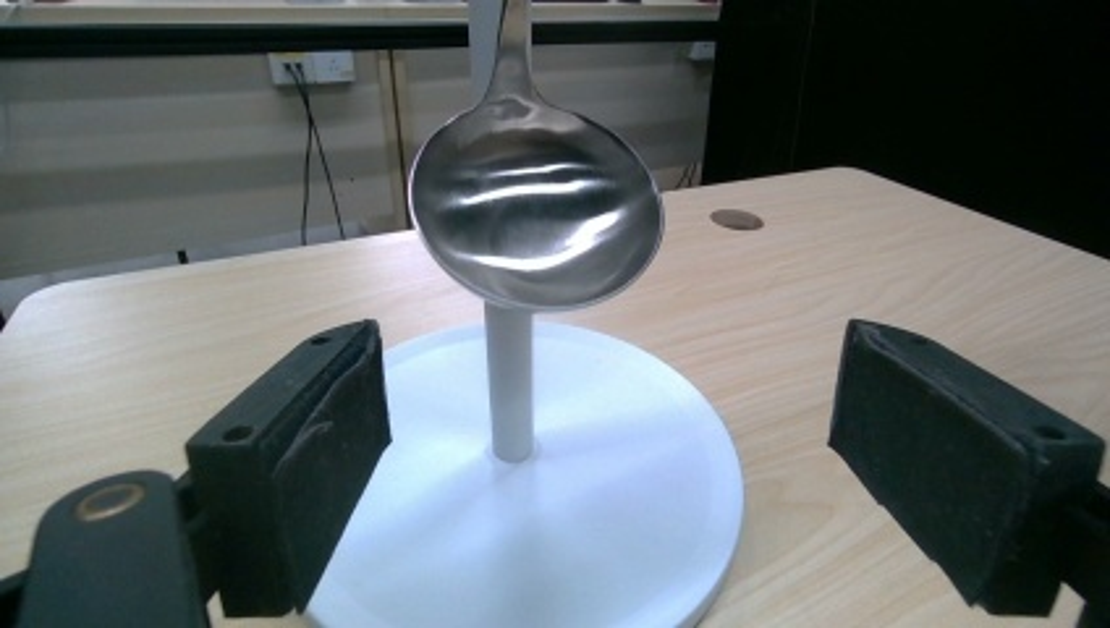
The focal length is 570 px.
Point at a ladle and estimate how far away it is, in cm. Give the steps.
Pixel: (532, 194)
Edges: (411, 172), (618, 290)
Apparent size = √((618 − 411)² + (290 − 172)²) = 238 px
Real size ≈ 6.2 cm
Distance from the camera = focal length × real size / apparent size = 570 × 6.2 / 238 = 14.8 cm
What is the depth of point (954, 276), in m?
0.454
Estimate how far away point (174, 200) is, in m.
1.252
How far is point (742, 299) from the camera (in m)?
0.409
